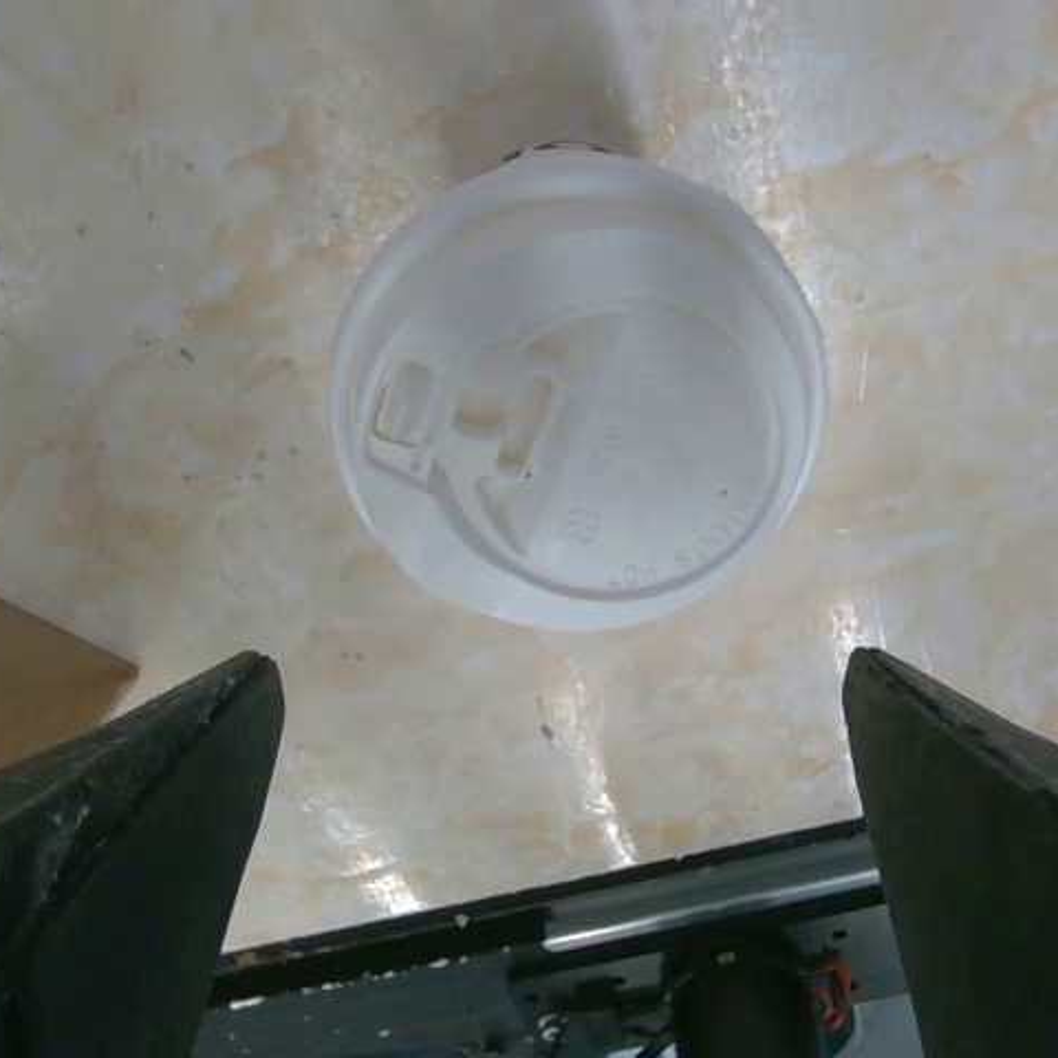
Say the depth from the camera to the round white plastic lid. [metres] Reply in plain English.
The camera is separated from the round white plastic lid by 0.156 meters.
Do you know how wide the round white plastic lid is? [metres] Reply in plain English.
The round white plastic lid is roughly 0.085 meters across.
